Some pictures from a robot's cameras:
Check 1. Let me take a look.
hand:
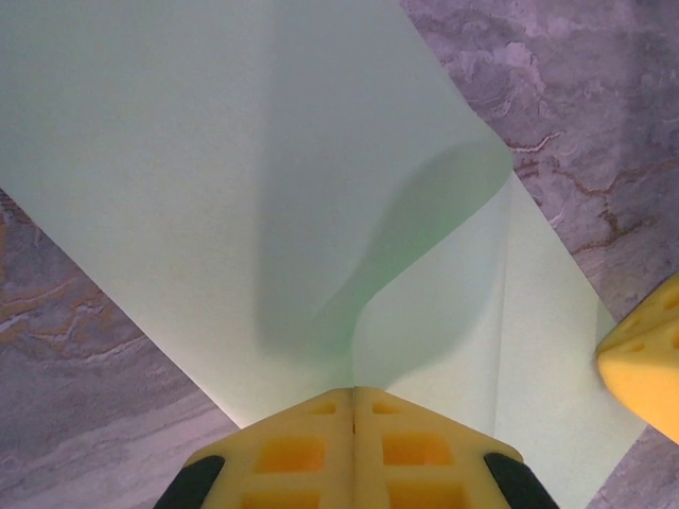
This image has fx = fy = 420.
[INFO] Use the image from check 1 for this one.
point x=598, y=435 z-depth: 12.7 cm
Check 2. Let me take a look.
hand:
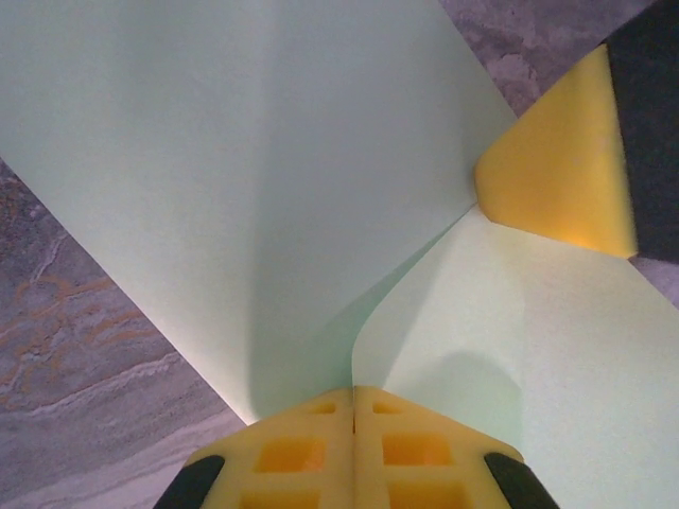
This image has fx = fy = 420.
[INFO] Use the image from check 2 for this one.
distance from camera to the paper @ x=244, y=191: 9.1 cm
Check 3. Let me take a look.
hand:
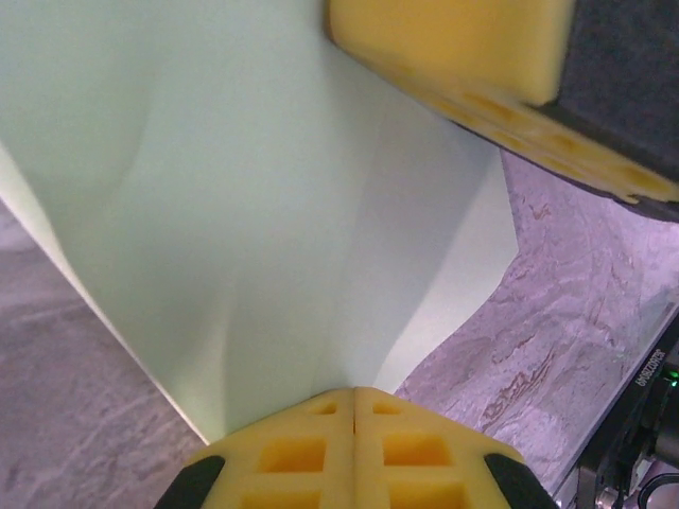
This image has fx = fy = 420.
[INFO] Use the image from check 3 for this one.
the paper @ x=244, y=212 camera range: 6.9 cm
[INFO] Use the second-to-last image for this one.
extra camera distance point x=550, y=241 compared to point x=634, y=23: 4.6 cm
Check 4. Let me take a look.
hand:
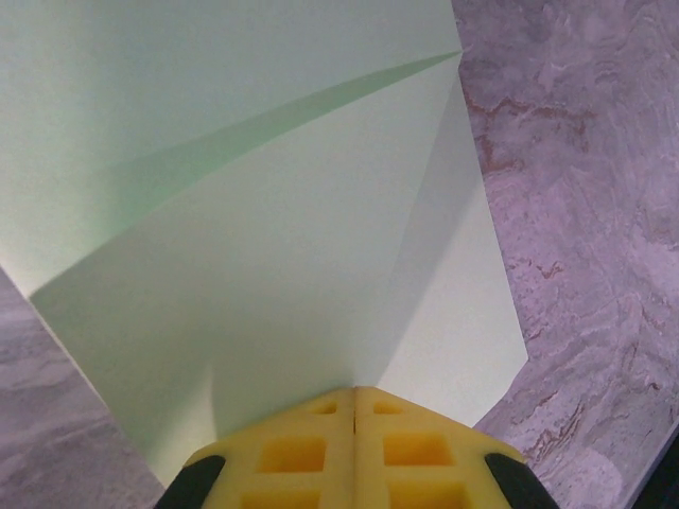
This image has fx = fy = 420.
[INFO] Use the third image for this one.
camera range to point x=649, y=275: 24.8 cm
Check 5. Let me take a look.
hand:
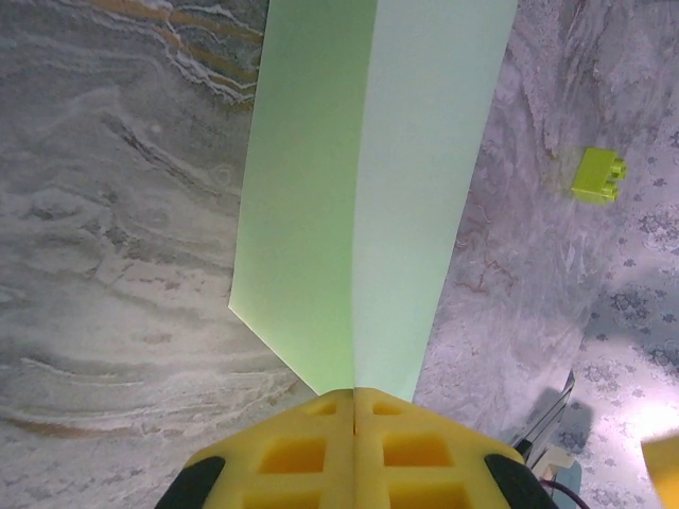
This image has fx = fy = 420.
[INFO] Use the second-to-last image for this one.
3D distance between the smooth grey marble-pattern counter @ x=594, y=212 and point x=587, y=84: 4.5 cm
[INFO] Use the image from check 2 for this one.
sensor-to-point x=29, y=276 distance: 8.1 cm
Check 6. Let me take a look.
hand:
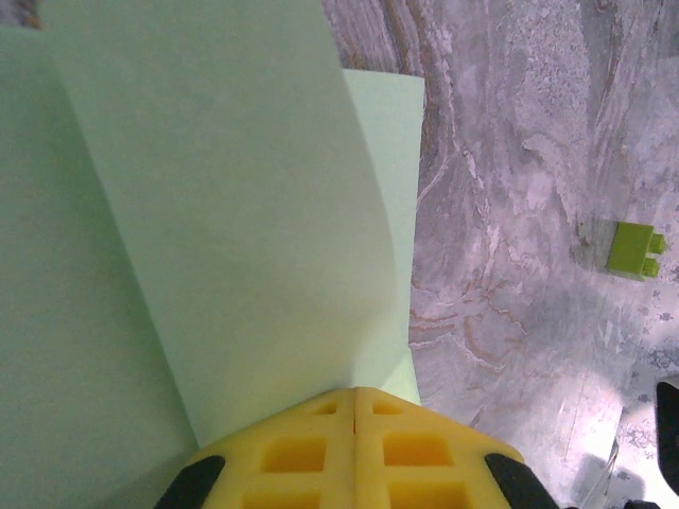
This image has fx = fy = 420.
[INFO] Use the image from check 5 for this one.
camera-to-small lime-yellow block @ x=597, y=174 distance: 28.5 cm
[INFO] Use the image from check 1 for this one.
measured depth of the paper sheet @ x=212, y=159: 9.4 cm
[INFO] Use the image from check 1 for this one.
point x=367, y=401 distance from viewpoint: 8.2 cm
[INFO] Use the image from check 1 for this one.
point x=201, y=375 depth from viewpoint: 9.4 cm
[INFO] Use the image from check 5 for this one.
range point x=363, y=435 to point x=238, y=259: 5.0 cm
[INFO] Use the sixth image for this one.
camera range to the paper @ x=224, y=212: 5.9 cm
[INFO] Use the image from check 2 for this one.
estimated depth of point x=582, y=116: 6.9 cm
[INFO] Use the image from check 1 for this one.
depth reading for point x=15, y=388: 8.4 cm
